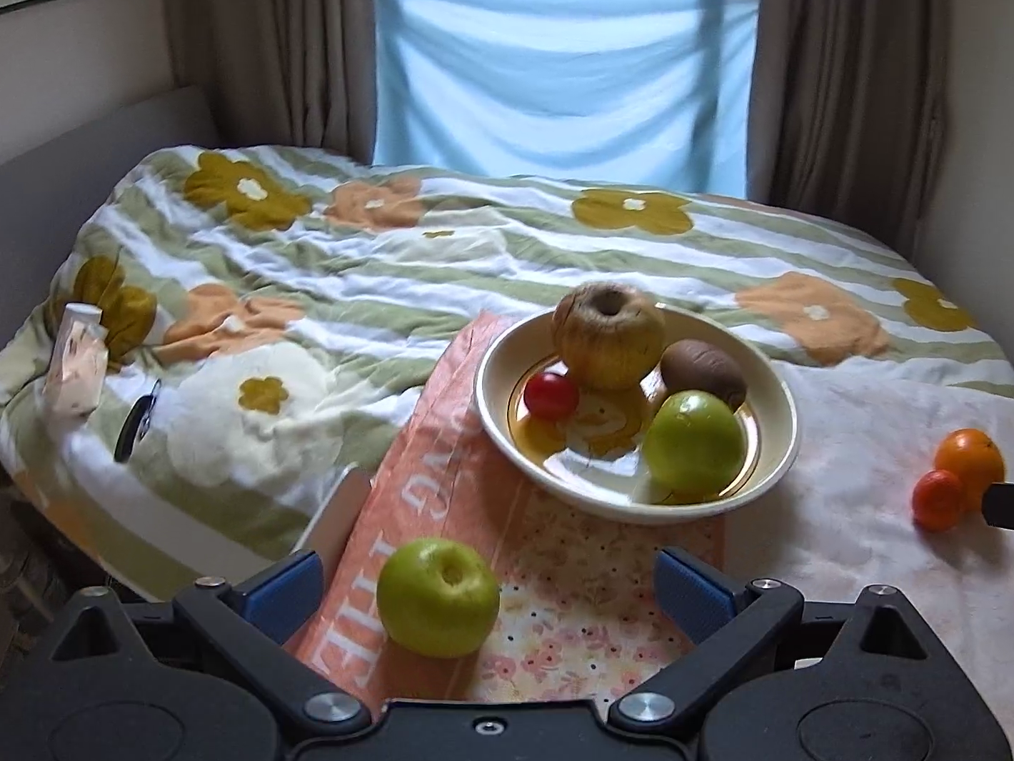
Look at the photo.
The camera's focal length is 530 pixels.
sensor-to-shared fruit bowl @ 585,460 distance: 301 millimetres
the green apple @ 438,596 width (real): 51 millimetres
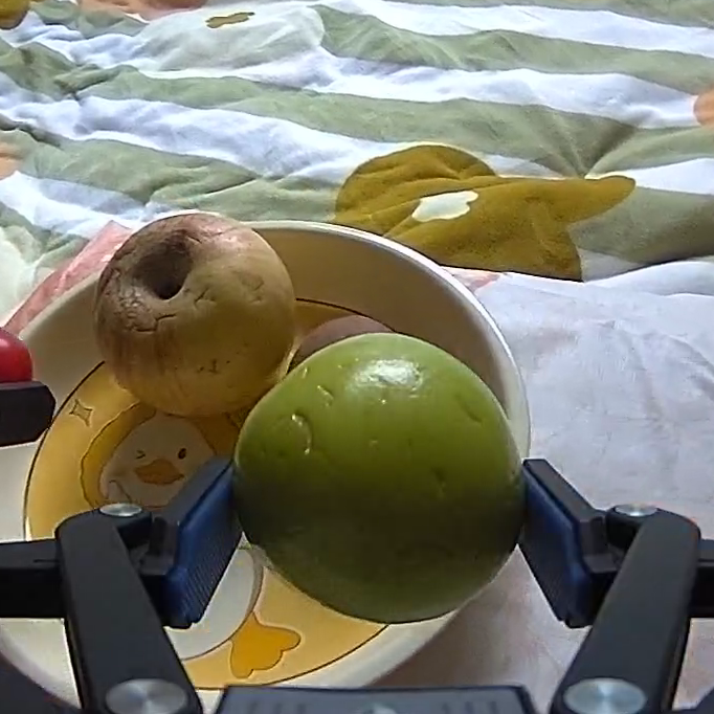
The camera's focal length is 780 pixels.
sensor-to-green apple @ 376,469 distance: 116 millimetres
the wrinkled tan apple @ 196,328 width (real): 69 millimetres
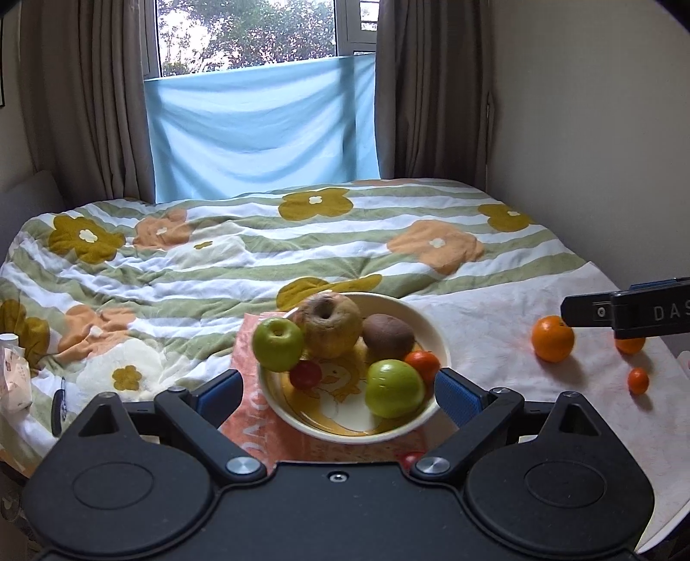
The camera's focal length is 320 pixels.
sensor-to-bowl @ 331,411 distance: 304 millimetres
